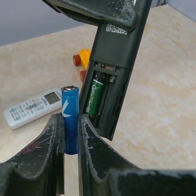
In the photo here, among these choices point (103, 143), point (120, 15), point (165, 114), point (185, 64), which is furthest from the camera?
point (185, 64)

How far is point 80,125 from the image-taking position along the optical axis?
125 mm

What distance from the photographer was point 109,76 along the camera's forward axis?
0.203 metres

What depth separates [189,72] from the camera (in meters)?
0.607

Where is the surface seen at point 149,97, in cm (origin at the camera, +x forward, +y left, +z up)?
(54.4, -11.2, 0.2)

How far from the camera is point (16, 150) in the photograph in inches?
17.22

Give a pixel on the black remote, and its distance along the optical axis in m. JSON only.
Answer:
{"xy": [123, 36], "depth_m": 0.196}

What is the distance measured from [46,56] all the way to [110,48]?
462 mm

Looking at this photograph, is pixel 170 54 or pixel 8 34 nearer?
pixel 170 54

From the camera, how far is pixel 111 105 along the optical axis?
20.1 cm

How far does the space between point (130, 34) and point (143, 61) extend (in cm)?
44.7

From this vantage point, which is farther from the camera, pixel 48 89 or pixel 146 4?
pixel 48 89

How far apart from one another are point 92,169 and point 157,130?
1.410ft

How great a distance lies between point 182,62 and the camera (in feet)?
2.080

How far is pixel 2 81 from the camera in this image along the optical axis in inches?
22.00

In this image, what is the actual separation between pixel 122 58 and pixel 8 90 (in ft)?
1.356

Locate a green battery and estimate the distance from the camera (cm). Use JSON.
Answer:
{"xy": [95, 95], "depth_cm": 20.4}

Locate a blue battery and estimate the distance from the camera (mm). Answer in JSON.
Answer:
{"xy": [70, 114], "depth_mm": 140}

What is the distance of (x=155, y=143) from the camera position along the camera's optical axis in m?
0.464

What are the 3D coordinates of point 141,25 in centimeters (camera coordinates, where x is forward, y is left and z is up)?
(19.6, -3.5, 5.9)
